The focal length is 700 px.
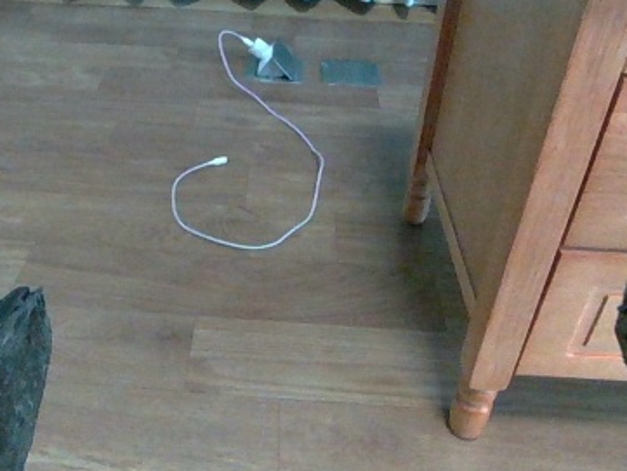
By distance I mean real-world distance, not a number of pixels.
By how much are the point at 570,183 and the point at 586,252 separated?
0.239ft

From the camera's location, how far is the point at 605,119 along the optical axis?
0.488 m

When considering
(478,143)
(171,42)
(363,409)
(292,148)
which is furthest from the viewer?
(171,42)

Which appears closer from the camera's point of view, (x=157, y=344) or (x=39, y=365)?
(x=39, y=365)

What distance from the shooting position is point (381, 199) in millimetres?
1074

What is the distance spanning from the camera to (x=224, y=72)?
1391mm

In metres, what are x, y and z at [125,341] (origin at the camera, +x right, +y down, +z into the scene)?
(-0.221, 0.124, 0.810)

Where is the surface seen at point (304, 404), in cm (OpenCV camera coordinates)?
(-1.1, 17.9, 76.2)

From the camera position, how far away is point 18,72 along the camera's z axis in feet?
4.359

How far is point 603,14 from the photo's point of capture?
435mm

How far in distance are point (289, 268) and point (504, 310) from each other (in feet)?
1.261

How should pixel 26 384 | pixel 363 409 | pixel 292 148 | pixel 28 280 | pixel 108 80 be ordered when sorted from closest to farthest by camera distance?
pixel 26 384
pixel 363 409
pixel 28 280
pixel 292 148
pixel 108 80

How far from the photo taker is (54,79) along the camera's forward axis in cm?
131.2

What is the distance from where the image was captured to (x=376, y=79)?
55.67 inches

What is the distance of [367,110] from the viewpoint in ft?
4.286

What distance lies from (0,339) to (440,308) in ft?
2.758

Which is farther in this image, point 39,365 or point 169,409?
point 169,409

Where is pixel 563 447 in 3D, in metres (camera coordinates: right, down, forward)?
(0.251, 0.213, 0.742)

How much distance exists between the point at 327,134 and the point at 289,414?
1.952 ft

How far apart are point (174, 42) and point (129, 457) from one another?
3.386 feet

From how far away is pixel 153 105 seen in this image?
4.124 ft

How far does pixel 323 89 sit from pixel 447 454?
0.820m

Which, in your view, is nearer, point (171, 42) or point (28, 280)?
point (28, 280)
